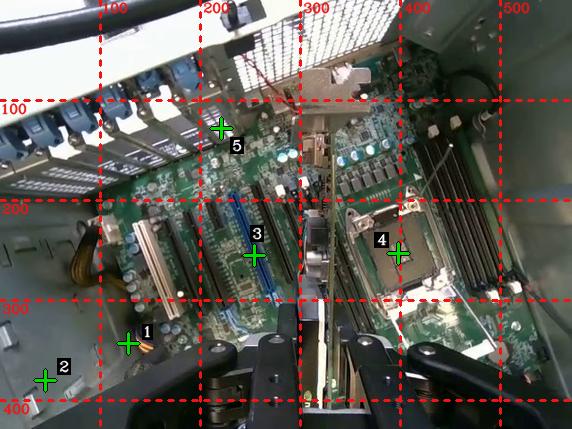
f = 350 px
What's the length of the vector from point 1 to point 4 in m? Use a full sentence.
A string stretched from point 1 to point 4 would measure 0.238 metres.

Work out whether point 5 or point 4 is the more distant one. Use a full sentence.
Of point 5 and point 4, the more remote from the camera is point 4.

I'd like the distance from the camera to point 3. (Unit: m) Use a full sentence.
In camera coordinates, point 3 has a depth of 0.294 metres.

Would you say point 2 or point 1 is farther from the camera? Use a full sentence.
Of point 2 and point 1, the one with the larger depth is point 1.

